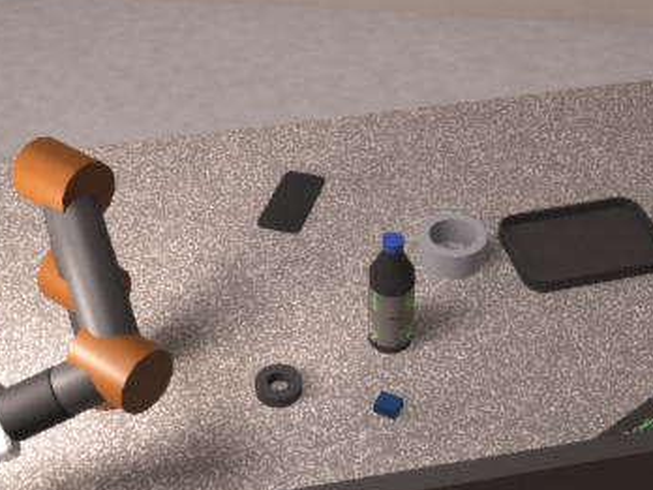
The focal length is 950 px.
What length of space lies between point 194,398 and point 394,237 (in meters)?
0.360

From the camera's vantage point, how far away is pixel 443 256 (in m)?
1.474

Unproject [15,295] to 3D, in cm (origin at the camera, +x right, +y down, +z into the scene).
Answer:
(-48.7, 8.0, 149.9)

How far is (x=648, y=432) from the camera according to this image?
0.751m

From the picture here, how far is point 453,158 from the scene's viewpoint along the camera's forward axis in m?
1.745

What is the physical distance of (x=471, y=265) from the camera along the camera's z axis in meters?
1.492

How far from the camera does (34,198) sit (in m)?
1.112

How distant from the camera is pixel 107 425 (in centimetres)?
129.9

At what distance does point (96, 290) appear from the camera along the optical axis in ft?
3.495

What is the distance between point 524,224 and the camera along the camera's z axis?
1.595 metres

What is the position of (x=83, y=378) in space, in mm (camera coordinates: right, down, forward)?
(-267, 147, 1047)

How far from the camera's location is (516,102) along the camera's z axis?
1.882m

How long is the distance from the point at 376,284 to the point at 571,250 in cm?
40.6

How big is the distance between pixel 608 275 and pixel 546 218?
0.167m

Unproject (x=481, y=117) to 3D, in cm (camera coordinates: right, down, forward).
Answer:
(29.8, -24.5, 184.5)
